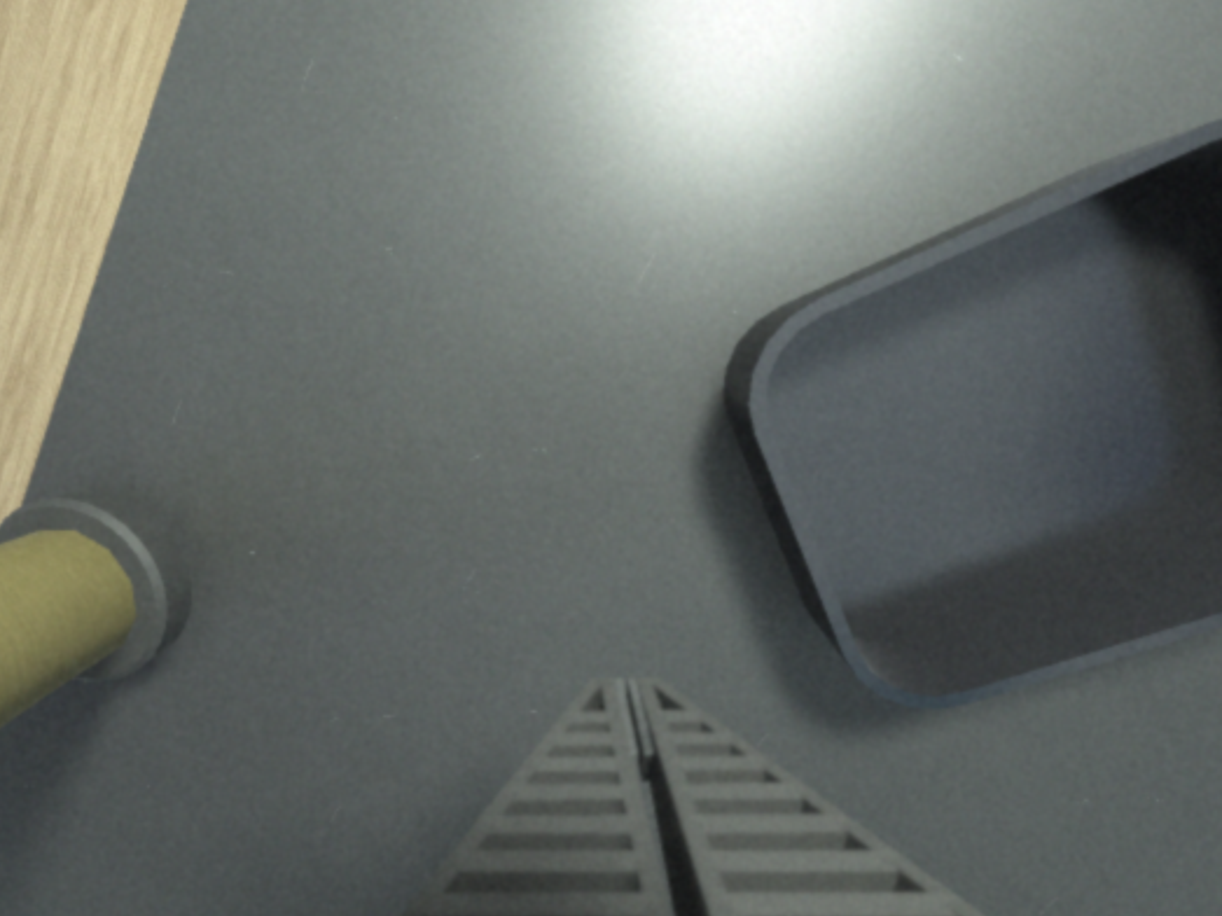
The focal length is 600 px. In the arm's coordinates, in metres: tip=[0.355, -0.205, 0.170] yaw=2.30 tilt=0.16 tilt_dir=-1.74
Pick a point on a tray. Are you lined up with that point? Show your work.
Tray: at (1031, 426)
Spot straight below the gripper: (609, 512)
Gap right in the image ≈ 0.157 m
Gap up in the image ≈ 0.037 m
Image right, in the arm's axes = (cos(yaw), sin(yaw)) = (cos(2.30), sin(2.30)) = (-0.666, 0.746)
Image up, in the arm's axes = (-sin(yaw), cos(yaw)) = (-0.746, -0.666)
Move = gap right * image right + gap up * image up = 0.157 * (-0.666, 0.746) + 0.037 * (-0.746, -0.666) = (-0.132, 0.092) m
Target = tip + move = (0.355, -0.205) + (-0.132, 0.092) = (0.223, -0.113) m
Length of the move = sqrt((-0.132)^2 + 0.092^2) = 0.161 m
Lined up (within 0.02 m)? 0.161 >= 0.02, so no
